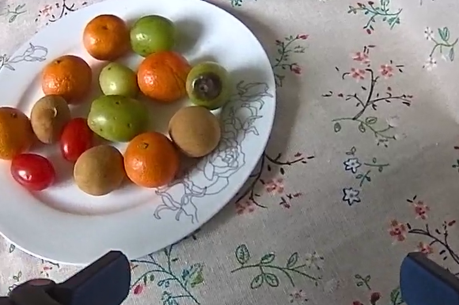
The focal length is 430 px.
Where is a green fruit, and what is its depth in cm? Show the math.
Position in the image: (118, 118)
Edge pixels: (116, 141), (119, 96)
Apparent size = sqrt((119 - 116)^2 + (141 - 96)^2) = 45 px
Physical size ≈ 2.6 cm
Depth = focal length * physical size / apparent size = 430 * 2.6 / 45 = 24.8 cm
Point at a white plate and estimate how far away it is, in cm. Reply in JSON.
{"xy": [60, 224], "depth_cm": 21.1}
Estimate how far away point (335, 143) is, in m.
0.24
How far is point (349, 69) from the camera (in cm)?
27.7
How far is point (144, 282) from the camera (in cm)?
20.6
